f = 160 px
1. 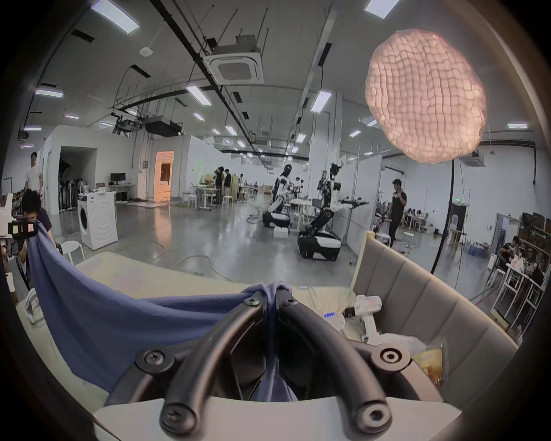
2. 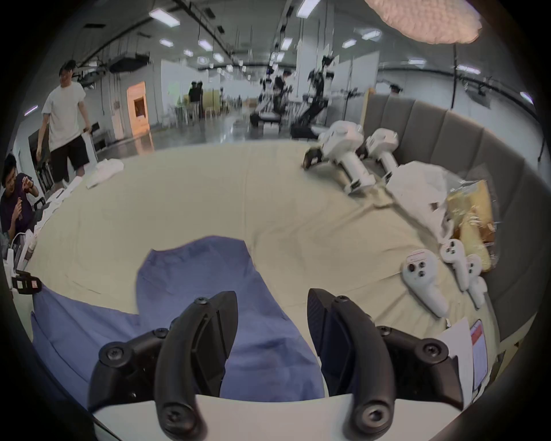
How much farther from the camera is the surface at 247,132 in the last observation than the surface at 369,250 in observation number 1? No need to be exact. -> 2.2 meters.
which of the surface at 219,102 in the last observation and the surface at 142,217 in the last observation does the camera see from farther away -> The surface at 219,102 in the last observation.
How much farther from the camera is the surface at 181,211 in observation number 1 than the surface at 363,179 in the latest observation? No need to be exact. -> 4.4 meters.
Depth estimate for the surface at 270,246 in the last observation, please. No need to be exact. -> Approximately 0.3 meters.
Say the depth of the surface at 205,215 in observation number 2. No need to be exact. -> Approximately 0.3 meters.
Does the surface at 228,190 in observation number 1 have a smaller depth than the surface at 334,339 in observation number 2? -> Nope.
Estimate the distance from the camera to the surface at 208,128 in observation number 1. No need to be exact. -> Approximately 6.3 meters.
